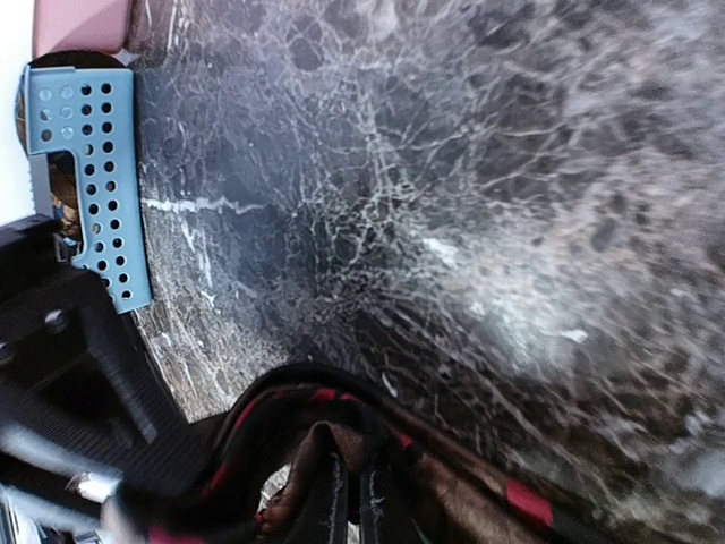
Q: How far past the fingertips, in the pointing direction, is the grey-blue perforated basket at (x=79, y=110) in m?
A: 0.172 m
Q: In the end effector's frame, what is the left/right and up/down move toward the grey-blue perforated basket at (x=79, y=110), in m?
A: left: 0.189 m; up: 0.099 m
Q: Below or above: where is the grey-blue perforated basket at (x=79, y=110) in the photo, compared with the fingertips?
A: above
